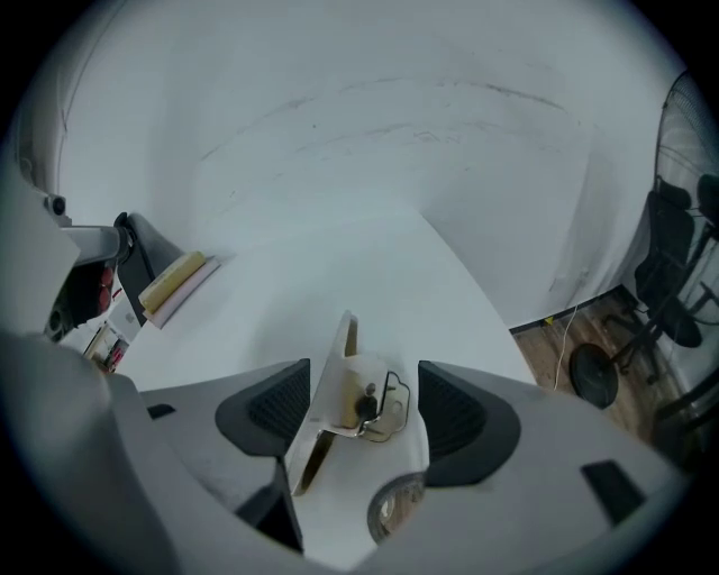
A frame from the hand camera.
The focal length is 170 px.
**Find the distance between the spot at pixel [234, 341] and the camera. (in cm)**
22.1cm

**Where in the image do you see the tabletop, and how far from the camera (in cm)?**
[371, 258], 30.1cm

